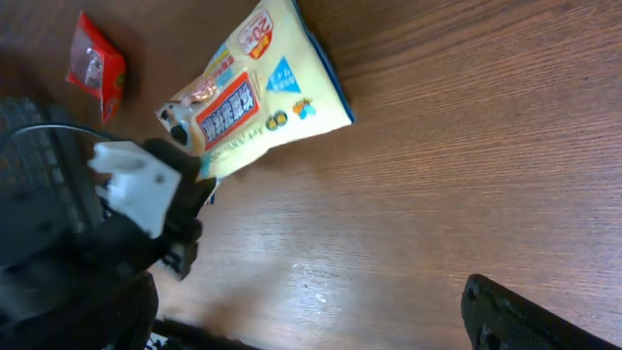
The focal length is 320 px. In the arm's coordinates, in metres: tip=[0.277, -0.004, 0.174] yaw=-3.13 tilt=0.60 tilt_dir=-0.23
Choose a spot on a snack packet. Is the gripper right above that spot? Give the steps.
Snack packet: at (264, 100)
Spot straight below the gripper: (442, 162)
Gap right in the image ~ -0.146 m
Gap up in the image ~ 0.042 m
Image right, in the arm's axes = (cos(yaw), sin(yaw)) = (cos(-3.13), sin(-3.13)) = (-1.000, -0.012)
Image up, in the arm's axes = (-sin(yaw), cos(yaw)) = (0.012, -1.000)
Move = gap right * image right + gap up * image up = -0.146 * (-1.000, -0.012) + 0.042 * (0.012, -1.000) = (0.147, -0.040) m
Target = tip + move = (0.277, -0.004) + (0.147, -0.040) = (0.424, -0.044) m
Length of the move = sqrt(0.147**2 + (-0.040)**2) = 0.152 m
Lined up (within 0.02 m)? 0.152 >= 0.02, so no
